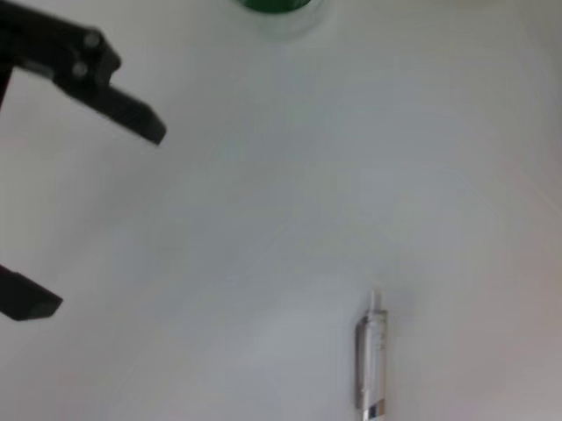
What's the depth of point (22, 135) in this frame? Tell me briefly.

Approximately 30.8 cm.

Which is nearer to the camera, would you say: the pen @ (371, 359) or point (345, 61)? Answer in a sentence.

The pen @ (371, 359) is the nearer one.

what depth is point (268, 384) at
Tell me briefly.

26.6 cm or so.

